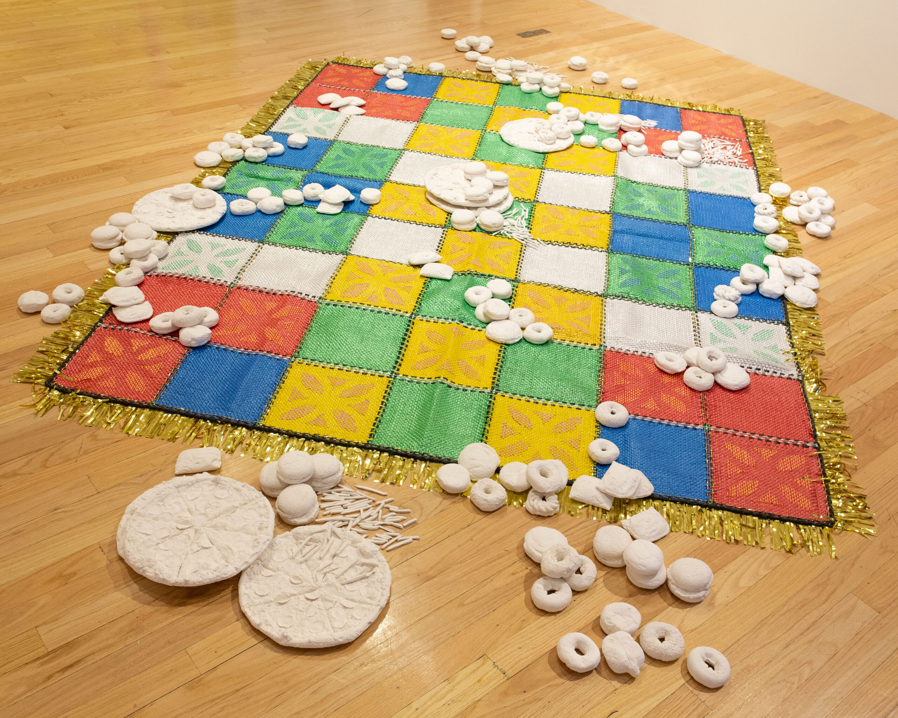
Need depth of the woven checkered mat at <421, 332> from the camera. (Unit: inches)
Roughly 121.7 in.
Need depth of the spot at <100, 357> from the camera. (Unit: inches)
Roughly 116.0 in.
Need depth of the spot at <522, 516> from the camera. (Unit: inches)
Roughly 103.6 in.
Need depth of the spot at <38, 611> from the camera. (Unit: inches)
Roughly 93.7 in.
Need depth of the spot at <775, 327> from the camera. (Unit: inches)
Roughly 126.5 in.
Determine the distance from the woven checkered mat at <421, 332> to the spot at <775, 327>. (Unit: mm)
Roughly 1168 mm.
